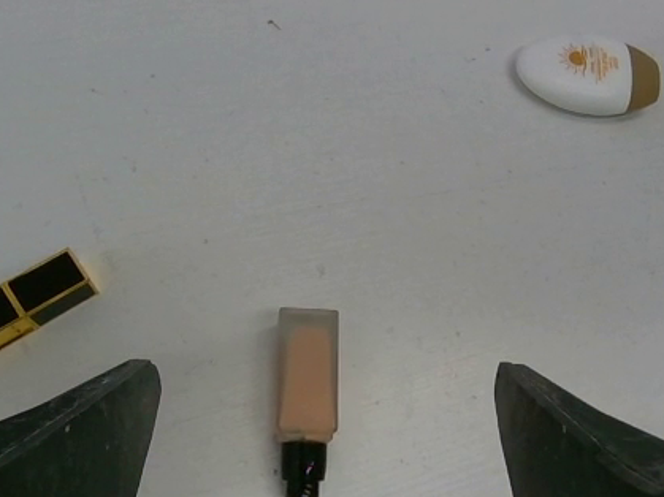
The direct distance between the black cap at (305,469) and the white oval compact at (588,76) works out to 12.5 inches.
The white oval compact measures 2.1 inches across.
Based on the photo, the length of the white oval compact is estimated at 3.9 inches.
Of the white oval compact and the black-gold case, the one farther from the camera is the white oval compact.
